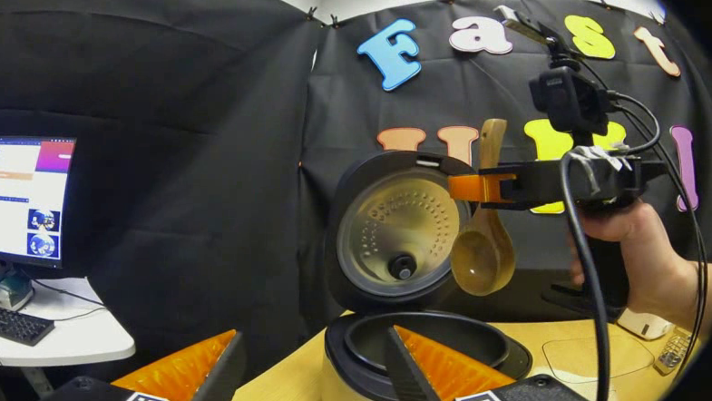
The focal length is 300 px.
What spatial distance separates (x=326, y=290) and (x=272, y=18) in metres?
1.165

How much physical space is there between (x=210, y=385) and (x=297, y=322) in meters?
0.947

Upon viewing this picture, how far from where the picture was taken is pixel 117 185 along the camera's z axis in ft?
1.883

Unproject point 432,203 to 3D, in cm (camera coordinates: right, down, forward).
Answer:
(10.1, 0.4, 37.0)

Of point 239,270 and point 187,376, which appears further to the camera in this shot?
point 239,270

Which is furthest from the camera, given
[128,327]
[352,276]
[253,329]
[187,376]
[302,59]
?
[302,59]

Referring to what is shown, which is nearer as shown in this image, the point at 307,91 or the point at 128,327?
the point at 128,327

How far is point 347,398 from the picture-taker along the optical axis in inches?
8.13

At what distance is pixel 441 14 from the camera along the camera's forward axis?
85.3 centimetres

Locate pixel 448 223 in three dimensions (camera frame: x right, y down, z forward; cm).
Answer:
(12.9, 3.5, 38.4)

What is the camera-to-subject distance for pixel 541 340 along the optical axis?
1.650 ft

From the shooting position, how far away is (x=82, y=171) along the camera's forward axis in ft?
1.576

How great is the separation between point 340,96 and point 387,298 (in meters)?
0.860

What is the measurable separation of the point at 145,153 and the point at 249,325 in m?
0.689

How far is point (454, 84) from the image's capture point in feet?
2.690

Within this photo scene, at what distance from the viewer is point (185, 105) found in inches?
27.52

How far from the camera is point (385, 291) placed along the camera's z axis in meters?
0.388

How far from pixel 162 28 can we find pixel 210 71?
0.242m

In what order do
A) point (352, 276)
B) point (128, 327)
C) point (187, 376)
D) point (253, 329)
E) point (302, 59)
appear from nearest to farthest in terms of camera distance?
point (187, 376) < point (352, 276) < point (128, 327) < point (253, 329) < point (302, 59)

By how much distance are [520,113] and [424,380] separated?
84.1 cm

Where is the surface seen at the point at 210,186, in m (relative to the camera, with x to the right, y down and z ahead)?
(-0.428, -0.051, 0.774)

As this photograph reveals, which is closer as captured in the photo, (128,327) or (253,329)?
(128,327)

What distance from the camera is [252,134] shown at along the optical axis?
87.3cm
